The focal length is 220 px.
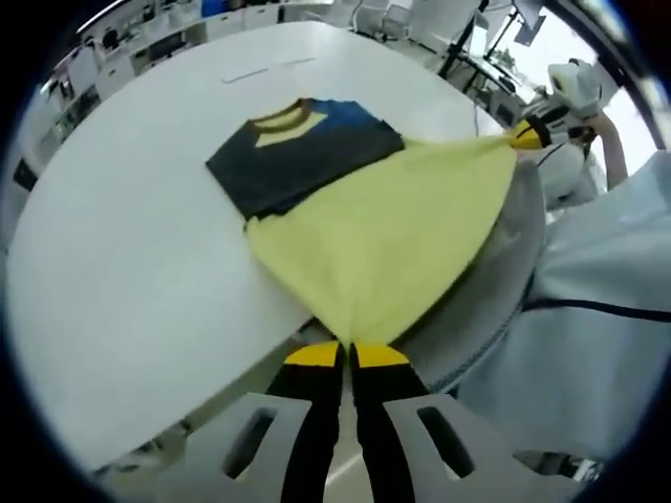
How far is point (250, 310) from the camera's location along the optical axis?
24.1 cm

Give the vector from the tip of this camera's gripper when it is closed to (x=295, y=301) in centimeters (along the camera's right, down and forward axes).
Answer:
(-5.9, 1.3, 13.3)

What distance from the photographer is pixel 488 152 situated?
0.799 feet

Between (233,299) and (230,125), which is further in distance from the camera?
(230,125)

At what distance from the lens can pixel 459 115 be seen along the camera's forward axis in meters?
0.517

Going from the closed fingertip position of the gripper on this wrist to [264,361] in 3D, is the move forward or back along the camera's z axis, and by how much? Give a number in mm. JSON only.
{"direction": "forward", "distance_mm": 99}

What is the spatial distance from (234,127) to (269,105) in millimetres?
95

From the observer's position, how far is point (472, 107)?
1.906ft

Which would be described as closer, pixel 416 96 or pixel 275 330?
pixel 275 330

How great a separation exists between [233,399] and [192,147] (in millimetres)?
412

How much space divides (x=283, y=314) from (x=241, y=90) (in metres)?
0.503

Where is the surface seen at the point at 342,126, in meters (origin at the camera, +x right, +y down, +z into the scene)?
(-0.007, -0.230, 0.375)

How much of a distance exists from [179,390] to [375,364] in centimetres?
27.7

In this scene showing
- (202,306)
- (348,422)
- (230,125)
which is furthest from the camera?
(230,125)

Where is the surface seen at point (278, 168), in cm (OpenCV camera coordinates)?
(-10.4, -12.3, 31.4)

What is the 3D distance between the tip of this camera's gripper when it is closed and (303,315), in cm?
14.0

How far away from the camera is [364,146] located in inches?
14.10

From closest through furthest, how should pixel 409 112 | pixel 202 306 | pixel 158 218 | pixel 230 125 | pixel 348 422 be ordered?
pixel 348 422 → pixel 202 306 → pixel 158 218 → pixel 230 125 → pixel 409 112

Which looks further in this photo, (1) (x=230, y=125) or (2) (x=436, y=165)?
(1) (x=230, y=125)

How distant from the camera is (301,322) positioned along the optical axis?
0.249 m

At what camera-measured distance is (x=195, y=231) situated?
259 millimetres

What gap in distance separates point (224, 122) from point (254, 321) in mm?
373

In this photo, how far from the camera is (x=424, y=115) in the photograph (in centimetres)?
46.2

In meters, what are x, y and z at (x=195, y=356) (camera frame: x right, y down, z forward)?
(-0.186, 0.134, 0.204)

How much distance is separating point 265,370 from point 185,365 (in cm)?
11.1

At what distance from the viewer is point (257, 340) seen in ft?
0.757

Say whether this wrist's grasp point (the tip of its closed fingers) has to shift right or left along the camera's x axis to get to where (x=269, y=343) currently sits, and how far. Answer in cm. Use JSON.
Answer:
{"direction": "left", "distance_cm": 8.7}
